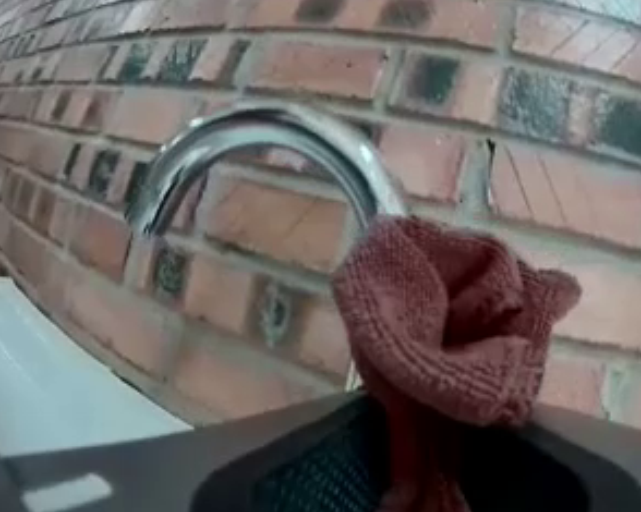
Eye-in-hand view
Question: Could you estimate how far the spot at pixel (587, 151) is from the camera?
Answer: 6.2 in

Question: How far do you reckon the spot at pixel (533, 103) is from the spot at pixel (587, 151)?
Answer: 2.0 in

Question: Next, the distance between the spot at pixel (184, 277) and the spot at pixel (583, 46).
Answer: 13.9 in

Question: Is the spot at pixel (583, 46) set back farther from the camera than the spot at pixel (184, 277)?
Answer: No

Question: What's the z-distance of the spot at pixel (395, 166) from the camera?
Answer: 8.2 in

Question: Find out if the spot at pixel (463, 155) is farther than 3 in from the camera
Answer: Yes

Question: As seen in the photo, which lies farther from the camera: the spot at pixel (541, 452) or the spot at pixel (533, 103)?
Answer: The spot at pixel (533, 103)

